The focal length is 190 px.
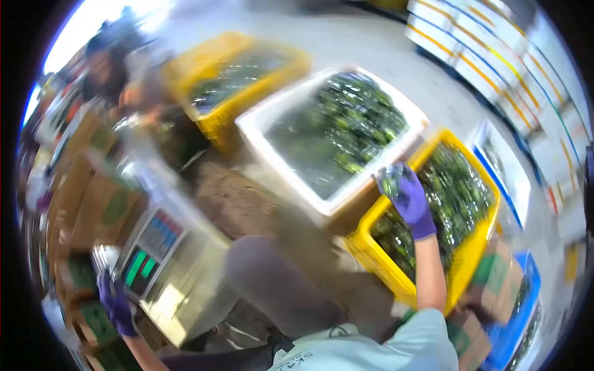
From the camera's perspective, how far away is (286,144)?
70.5 cm

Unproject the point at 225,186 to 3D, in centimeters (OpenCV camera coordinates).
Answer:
(-26.2, -1.0, 55.7)

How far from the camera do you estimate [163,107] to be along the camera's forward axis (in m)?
0.611

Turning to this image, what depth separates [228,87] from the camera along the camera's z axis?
28.50 inches

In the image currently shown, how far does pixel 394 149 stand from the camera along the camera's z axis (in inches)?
22.05

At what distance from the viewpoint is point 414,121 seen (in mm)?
620

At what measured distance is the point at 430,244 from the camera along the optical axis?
341 millimetres

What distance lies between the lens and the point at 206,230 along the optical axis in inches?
16.21

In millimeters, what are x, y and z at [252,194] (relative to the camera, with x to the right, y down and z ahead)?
(-169, 14, 551)

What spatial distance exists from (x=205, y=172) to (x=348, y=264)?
63.0 cm

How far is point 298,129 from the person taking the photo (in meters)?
0.698

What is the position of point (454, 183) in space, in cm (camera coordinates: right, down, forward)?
(59.4, -2.3, 61.0)

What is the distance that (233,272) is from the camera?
31.5cm

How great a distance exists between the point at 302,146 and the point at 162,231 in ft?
1.830
